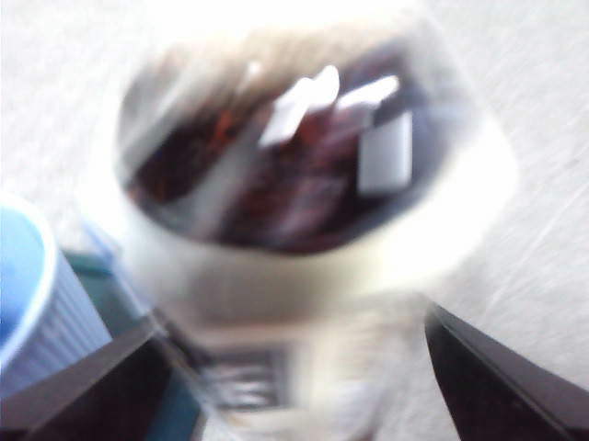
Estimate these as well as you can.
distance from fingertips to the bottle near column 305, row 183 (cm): 17.5
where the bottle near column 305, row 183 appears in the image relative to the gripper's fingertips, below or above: above
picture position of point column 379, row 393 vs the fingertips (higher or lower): lower
